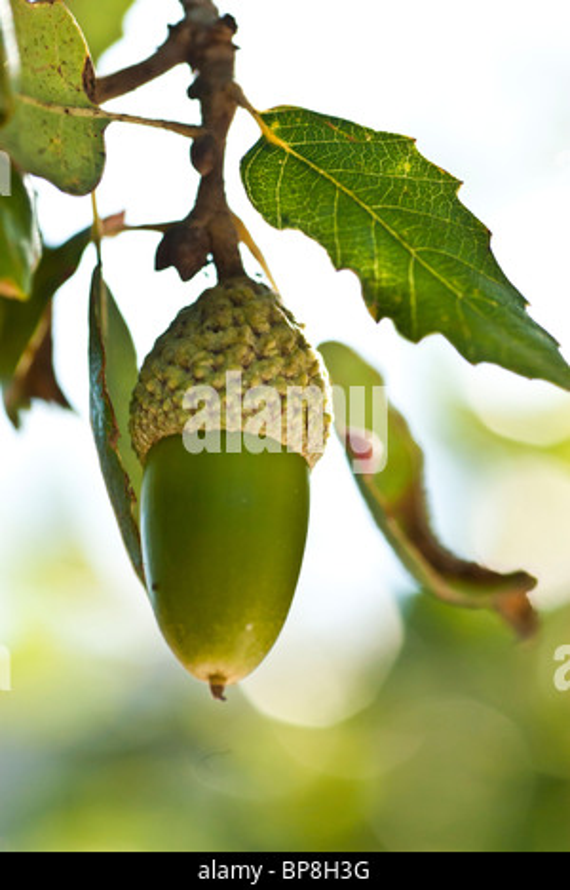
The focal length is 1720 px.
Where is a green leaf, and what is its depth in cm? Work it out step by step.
Position in the image: (113, 411)
Opposite edges: (97, 267), (143, 582)
Size in the image = √((143 − 97)² + (582 − 267)²) = 318 px
True size ≈ 2.5 cm
Distance = focal length × true size / size in the image = 1720 × 2.5 / 318 = 13.5 cm
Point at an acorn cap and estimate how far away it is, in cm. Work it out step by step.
Position in the image: (234, 350)
Opposite edges: (141, 371), (323, 373)
Size in the image = √((323 − 141)² + (373 − 371)²) = 182 px
True size ≈ 1.5 cm
Distance = focal length × true size / size in the image = 1720 × 1.5 / 182 = 14.2 cm
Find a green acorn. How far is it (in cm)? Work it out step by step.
Position in the image: (227, 474)
Opposite edges: (215, 695), (238, 280)
Size in the image = √((238 − 215)² + (695 − 280)²) = 416 px
True size ≈ 3.2 cm
Distance = focal length × true size / size in the image = 1720 × 3.2 / 416 = 13.2 cm
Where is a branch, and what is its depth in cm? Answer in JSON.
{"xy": [147, 65], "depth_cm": 13.5}
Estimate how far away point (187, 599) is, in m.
0.12
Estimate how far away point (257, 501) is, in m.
0.13
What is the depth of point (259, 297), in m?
0.14
